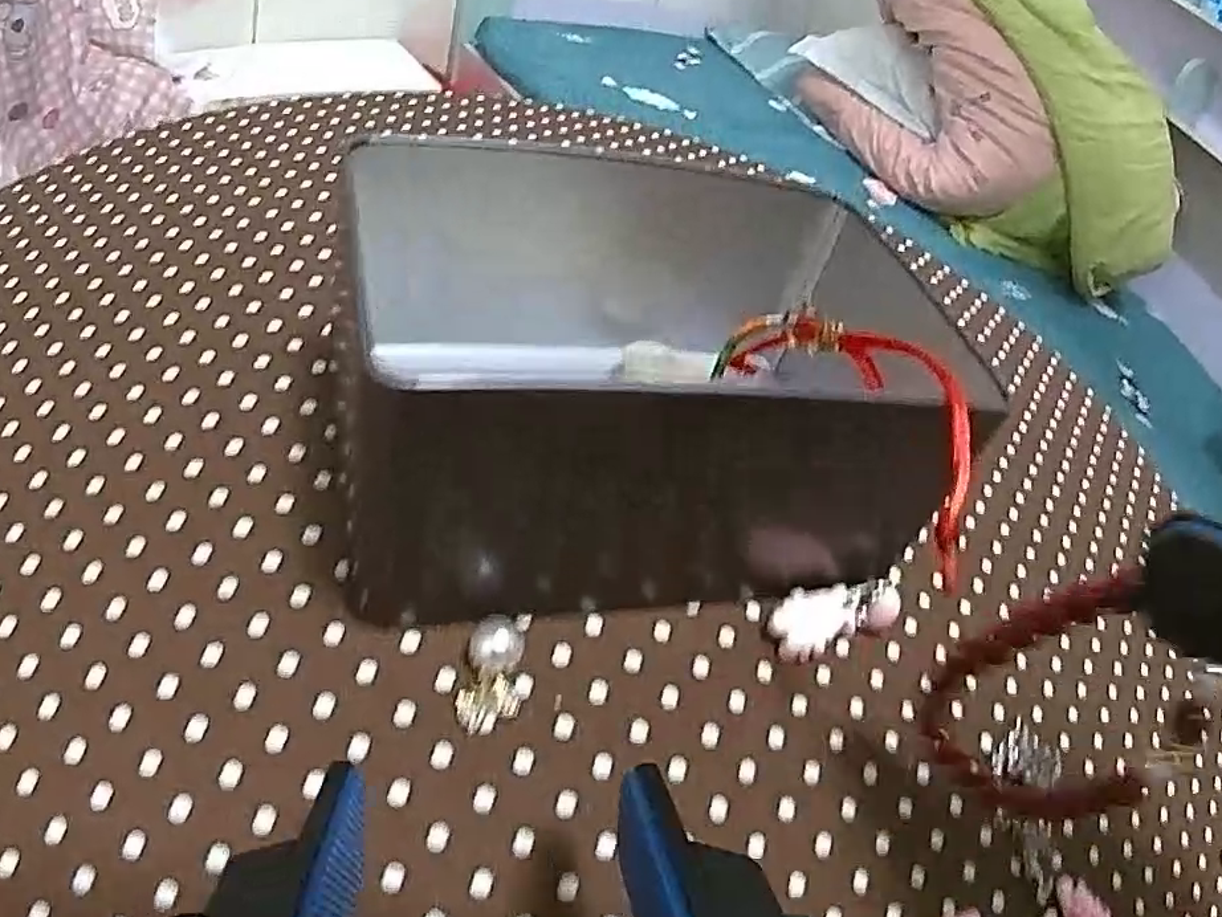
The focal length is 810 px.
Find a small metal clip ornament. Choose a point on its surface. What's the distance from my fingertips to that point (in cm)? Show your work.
Where the fingertips would meet: pixel (488, 793), depth ≈ 13.1 cm
Small metal clip ornament: pixel (489, 697), depth ≈ 16.5 cm
Ahead = object depth - fingertip depth = 16.5 - 13.1 = 3.4 cm
Right of the fingertips ≈ 0.0 cm
Down from the fingertips ≈ -1.1 cm
Distance = √(ahead² + right² + down²) = √(3.4² + 0.0² + (-1.1)²) = 3.6 cm
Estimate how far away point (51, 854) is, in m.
0.131
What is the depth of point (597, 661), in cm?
17.6
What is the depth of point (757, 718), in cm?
17.4
